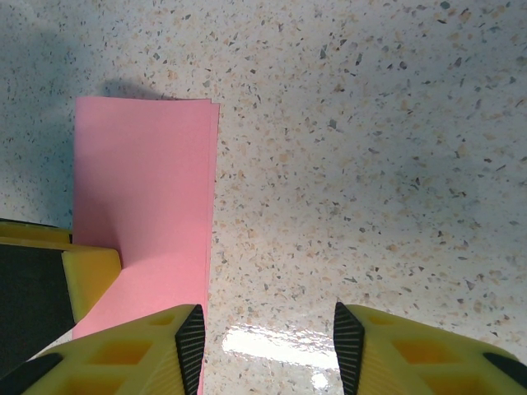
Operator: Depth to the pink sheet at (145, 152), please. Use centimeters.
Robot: 18.4
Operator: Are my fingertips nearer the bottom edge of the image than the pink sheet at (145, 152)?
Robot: yes
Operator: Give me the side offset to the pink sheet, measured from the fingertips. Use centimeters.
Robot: left 7.0
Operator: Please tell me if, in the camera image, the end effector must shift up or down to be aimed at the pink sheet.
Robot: up
